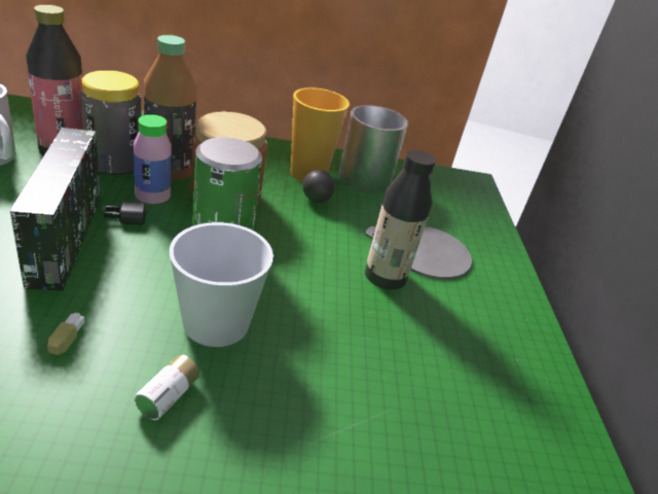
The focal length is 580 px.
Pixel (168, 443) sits 44.3 cm from the camera.
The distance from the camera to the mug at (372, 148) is 77.0 cm.
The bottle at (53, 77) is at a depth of 67.5 cm.
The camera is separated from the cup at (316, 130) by 74.5 cm.
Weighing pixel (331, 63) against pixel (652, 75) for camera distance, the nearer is pixel (652, 75).
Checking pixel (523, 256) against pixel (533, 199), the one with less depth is pixel (523, 256).
